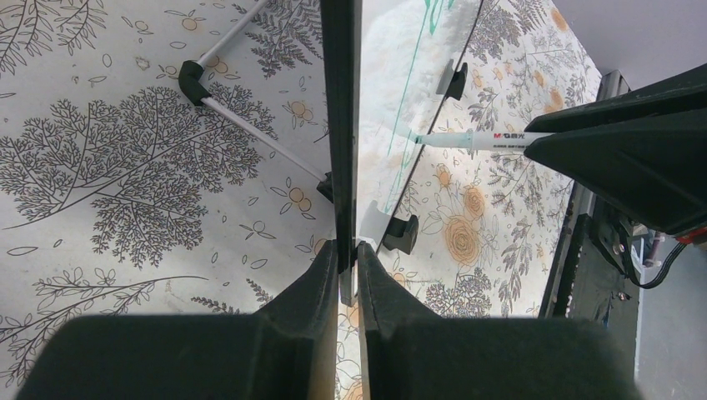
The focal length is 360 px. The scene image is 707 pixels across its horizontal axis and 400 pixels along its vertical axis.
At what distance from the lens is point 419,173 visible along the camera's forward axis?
0.931ft

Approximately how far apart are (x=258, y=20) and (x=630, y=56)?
2.162 feet

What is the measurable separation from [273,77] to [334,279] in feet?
0.549

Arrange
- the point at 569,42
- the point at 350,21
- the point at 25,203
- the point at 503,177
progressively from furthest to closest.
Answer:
the point at 569,42 > the point at 503,177 > the point at 25,203 > the point at 350,21

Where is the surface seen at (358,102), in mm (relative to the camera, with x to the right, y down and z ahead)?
(1, -24, 86)

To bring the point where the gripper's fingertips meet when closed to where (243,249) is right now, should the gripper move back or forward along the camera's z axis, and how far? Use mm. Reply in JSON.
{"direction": "forward", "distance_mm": 44}

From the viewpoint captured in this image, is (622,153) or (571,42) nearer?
(622,153)

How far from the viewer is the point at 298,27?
0.257 metres

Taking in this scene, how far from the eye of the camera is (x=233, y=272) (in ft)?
0.613

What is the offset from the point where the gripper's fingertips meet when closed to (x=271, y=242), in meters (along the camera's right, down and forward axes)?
(-0.045, 0.003, 0.053)

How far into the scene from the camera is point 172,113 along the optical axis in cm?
19.2

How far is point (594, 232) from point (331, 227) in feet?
1.105

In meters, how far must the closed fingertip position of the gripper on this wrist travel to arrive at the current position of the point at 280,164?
0.093

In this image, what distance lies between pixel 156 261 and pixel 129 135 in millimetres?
65

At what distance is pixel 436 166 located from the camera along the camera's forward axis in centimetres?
29.8

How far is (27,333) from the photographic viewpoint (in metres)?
0.138

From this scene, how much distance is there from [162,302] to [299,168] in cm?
10.6

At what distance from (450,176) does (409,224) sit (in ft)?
0.334

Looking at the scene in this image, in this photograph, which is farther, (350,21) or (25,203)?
(25,203)

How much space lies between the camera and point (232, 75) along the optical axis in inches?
8.57

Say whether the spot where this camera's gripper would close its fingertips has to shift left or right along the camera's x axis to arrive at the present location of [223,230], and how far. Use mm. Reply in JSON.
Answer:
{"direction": "left", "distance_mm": 68}

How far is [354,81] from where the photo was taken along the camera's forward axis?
77 millimetres

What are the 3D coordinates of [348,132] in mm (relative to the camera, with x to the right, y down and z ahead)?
(-2, -17, 84)

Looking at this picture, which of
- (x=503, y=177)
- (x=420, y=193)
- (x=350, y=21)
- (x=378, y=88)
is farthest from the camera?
(x=503, y=177)

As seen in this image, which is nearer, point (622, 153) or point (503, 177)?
point (622, 153)

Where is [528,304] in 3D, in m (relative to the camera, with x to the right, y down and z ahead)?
(0.154, 0.089, 0.315)

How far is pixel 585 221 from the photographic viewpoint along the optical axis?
0.401 metres
